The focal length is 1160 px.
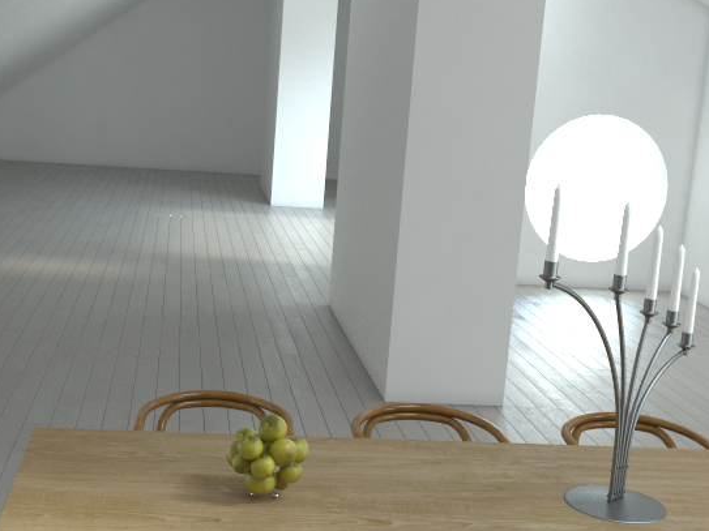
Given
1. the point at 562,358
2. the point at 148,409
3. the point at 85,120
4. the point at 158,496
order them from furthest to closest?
the point at 85,120, the point at 562,358, the point at 148,409, the point at 158,496

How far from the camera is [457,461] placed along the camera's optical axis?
10.9 ft

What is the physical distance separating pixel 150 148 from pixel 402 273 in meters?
13.2

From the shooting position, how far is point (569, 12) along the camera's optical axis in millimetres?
10525

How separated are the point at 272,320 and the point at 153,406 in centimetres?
466

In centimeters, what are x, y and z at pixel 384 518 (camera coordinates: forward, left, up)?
(286, -7, -63)

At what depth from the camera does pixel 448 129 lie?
21.2 ft

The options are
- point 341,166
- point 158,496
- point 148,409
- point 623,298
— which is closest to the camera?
point 158,496

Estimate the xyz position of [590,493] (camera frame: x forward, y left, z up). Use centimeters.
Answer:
(311, -63, -61)

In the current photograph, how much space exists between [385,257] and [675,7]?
17.0 ft

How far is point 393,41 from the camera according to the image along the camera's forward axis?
7.02m

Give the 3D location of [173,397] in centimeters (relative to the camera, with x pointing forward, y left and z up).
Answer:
(400, 63, -46)

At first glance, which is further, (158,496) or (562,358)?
(562,358)

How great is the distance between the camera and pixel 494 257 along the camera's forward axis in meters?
6.64

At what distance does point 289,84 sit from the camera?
15.2 meters

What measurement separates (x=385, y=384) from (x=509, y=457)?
130 inches

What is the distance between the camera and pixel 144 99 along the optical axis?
18.9 metres

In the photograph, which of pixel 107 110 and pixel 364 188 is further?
pixel 107 110

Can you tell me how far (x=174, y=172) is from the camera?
61.4 ft

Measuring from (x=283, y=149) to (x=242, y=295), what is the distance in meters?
6.17

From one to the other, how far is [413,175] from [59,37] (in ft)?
33.5

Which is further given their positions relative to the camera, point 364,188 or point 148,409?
point 364,188

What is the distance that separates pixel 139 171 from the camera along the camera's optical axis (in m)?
18.5
